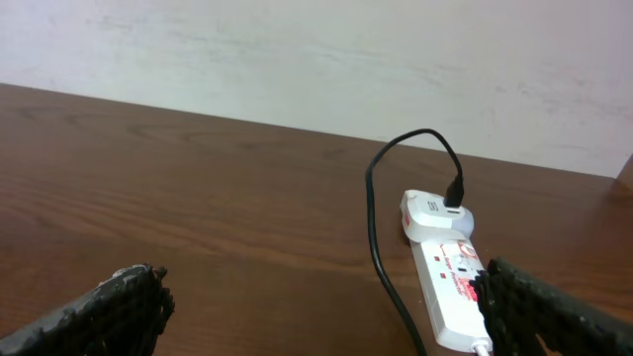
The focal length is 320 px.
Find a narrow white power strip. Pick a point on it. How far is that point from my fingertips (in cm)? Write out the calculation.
Where the fingertips would meet: at (312, 294), depth ≈ 9.5 cm
Narrow white power strip: at (438, 226), depth ≈ 34.2 cm
Forward = object depth - fingertip depth = 34.2 - 9.5 = 24.7 cm
Right of the fingertips ≈ 13.4 cm
Down from the fingertips ≈ 1.9 cm
Straight-line distance = √(forward² + right² + down²) = √(24.7² + 13.4² + 1.9²) = 28.2 cm
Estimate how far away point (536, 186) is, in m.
0.56
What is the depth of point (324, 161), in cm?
52.9
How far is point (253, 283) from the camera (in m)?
0.30
